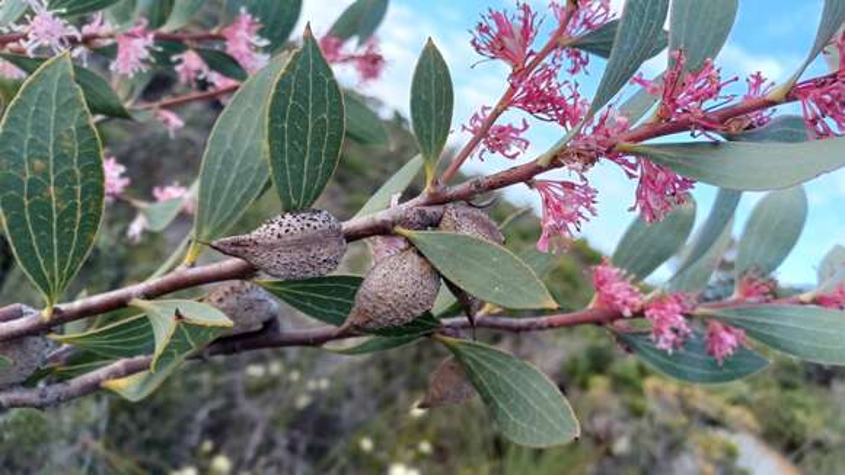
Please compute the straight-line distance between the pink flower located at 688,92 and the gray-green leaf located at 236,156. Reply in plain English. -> The pink flower located at 688,92 and the gray-green leaf located at 236,156 sit about 0.105 m from each other.
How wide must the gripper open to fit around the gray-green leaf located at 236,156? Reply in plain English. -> The width across the gray-green leaf located at 236,156 works out to 0.016 m.
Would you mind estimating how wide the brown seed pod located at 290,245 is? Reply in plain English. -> The breadth of the brown seed pod located at 290,245 is about 0.014 m.
